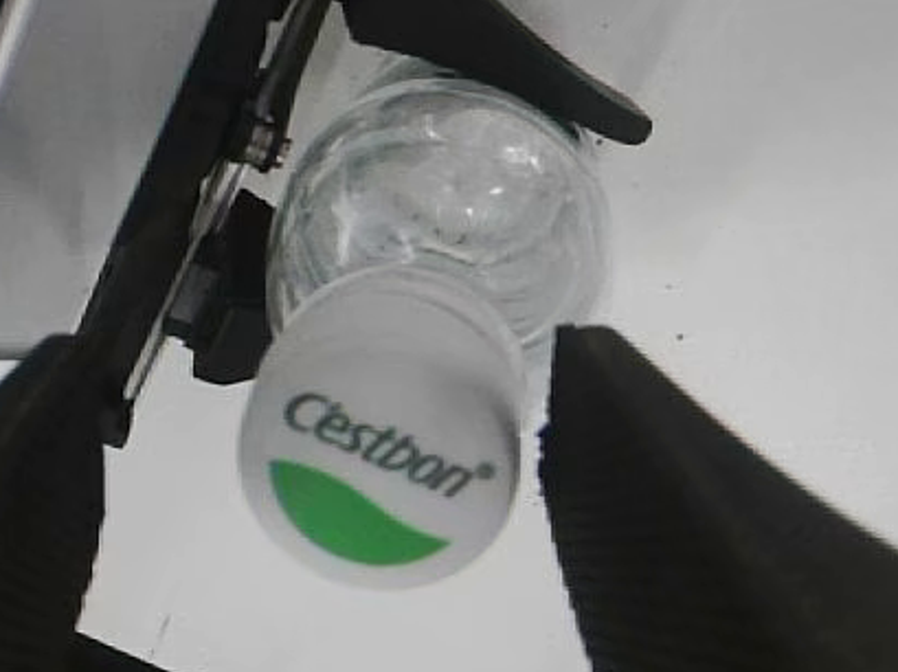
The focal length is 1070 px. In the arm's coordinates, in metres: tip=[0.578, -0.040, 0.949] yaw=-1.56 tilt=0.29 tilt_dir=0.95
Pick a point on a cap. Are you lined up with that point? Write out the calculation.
Cap: pixel (380, 457)
Spot straight below the gripper: (326, 411)
Error right in the image ~ 0.006 m
Error up in the image ~ -0.003 m
Image right, in the arm's axes = (cos(yaw), sin(yaw)) = (cos(-1.56), sin(-1.56)) = (0.011, -1.000)
Image up, in the arm's axes = (-sin(yaw), cos(yaw)) = (1.000, 0.011)
Move = error right * image right + error up * image up = 0.006 * (0.011, -1.000) + (-0.003) * (1.000, 0.011) = (-0.003, -0.006) m
Target = tip + move = (0.578, -0.040) + (-0.003, -0.006) = (0.575, -0.046) m
Distance to move = sqrt((-0.003)**2 + (-0.006)**2) = 0.007 m
Lined up (within 0.02 m)? 0.007 < 0.02, so yes
